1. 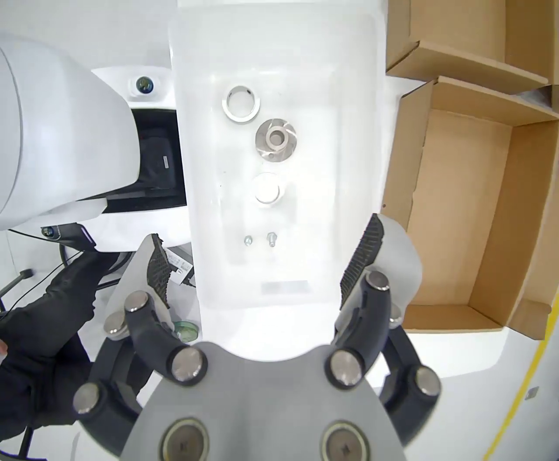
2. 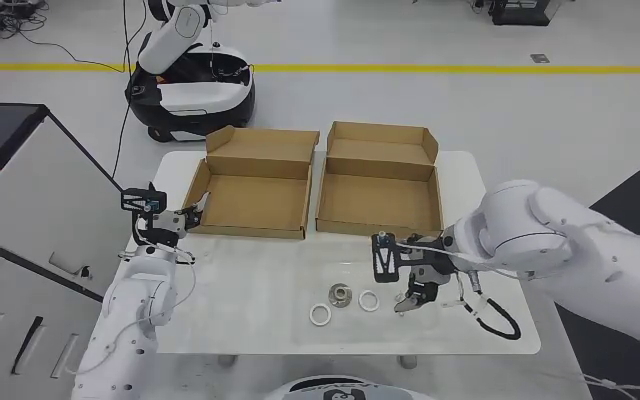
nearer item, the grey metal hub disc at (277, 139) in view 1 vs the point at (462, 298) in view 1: The grey metal hub disc at (277, 139) in view 1.
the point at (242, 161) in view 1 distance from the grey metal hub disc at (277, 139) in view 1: 58 mm.
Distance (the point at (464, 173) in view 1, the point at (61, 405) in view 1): 1214 mm.
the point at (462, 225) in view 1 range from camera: 315 mm.
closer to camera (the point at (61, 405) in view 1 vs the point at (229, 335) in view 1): The point at (229, 335) in view 1.
